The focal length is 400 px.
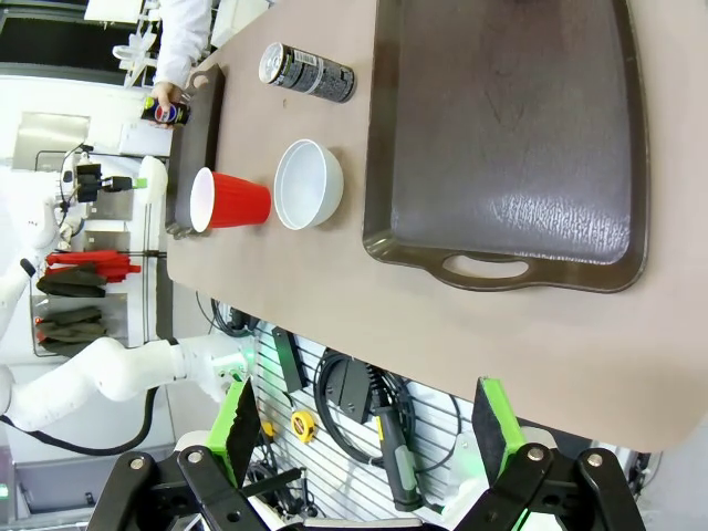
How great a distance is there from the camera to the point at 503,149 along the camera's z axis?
1.090 feet

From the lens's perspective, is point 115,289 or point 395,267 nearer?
point 395,267

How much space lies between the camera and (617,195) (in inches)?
10.23

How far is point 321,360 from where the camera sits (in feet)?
2.441

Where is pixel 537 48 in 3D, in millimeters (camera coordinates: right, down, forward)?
(164, -203, 296)

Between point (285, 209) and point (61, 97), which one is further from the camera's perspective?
point (61, 97)

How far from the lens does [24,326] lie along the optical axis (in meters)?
2.834

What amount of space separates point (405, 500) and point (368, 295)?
343mm

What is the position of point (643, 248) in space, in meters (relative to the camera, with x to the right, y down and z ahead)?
(0.202, -0.018, 0.230)

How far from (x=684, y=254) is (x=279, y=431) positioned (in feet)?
2.931

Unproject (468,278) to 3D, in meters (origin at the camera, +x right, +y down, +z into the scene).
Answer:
(0.099, 0.004, 0.340)

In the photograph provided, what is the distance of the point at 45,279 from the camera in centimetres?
285.2

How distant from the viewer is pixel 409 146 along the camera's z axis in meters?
0.413

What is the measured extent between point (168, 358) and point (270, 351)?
0.829 ft

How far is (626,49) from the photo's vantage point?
0.759 feet

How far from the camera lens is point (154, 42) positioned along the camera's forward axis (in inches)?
90.41

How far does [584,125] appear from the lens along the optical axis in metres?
0.274

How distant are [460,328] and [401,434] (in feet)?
0.933

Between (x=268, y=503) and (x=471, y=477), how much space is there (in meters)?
0.636

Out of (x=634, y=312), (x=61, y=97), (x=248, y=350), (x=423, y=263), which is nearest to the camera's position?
(x=634, y=312)

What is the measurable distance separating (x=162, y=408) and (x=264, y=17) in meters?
4.659

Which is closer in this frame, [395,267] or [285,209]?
[395,267]

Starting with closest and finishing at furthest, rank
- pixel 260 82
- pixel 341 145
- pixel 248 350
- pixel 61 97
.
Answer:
pixel 341 145, pixel 260 82, pixel 248 350, pixel 61 97
